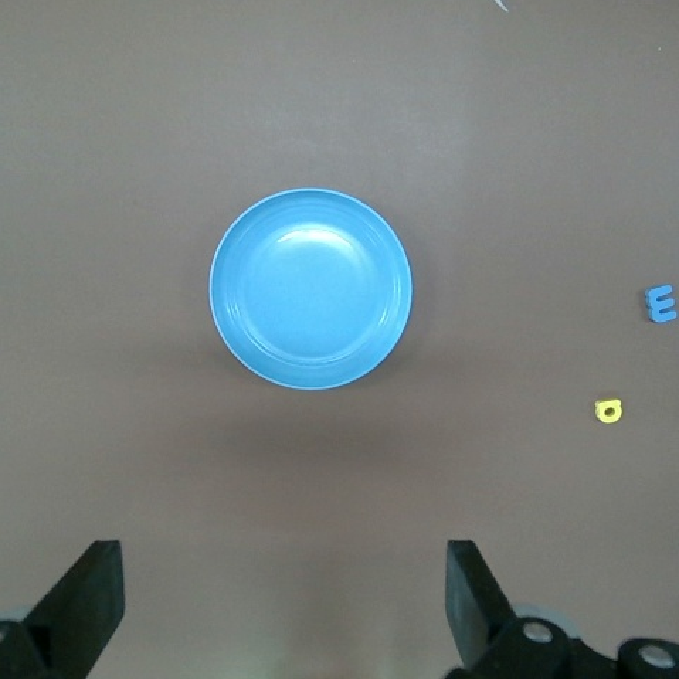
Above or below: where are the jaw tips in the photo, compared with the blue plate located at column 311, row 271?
Below.

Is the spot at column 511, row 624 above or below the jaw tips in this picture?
Below.

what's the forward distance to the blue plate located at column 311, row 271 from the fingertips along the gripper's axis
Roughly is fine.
395 mm.

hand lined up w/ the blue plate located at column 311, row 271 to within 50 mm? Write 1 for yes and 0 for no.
0

